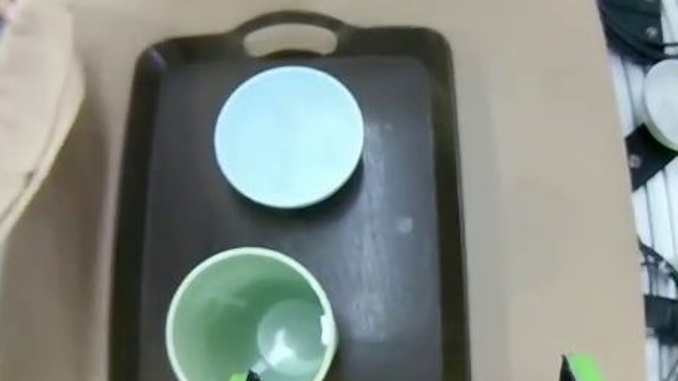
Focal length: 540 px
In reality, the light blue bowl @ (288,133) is 11.5 centimetres wide.
